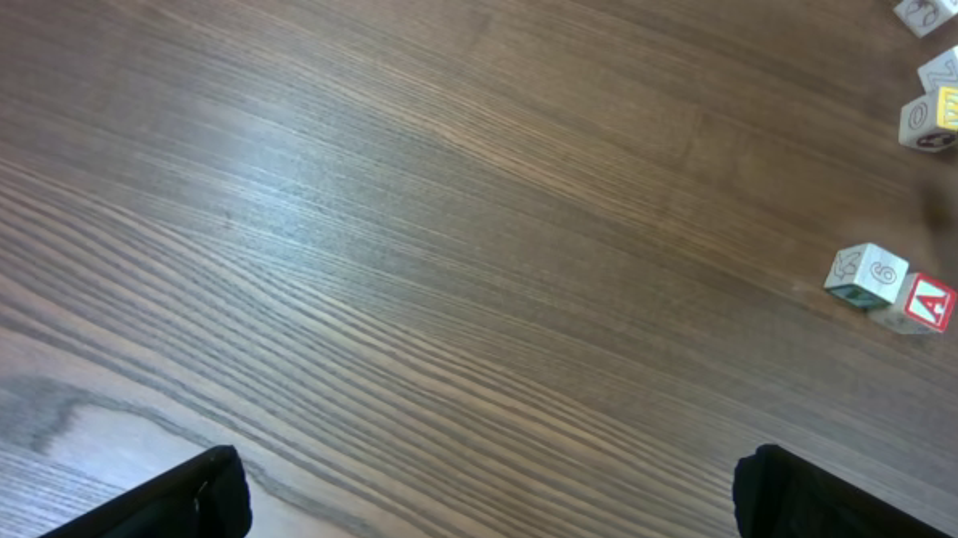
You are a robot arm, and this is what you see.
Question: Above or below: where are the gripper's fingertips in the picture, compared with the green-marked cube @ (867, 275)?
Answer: Below.

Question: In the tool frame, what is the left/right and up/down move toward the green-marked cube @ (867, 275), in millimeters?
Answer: 233 mm to the right and 63 mm down.

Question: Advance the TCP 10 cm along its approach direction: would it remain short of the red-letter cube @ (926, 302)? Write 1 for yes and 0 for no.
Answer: 1

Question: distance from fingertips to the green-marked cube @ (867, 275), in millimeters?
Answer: 332 mm.

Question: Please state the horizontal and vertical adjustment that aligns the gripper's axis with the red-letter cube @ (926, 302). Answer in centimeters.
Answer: 27.0 cm to the right and 7.8 cm down.

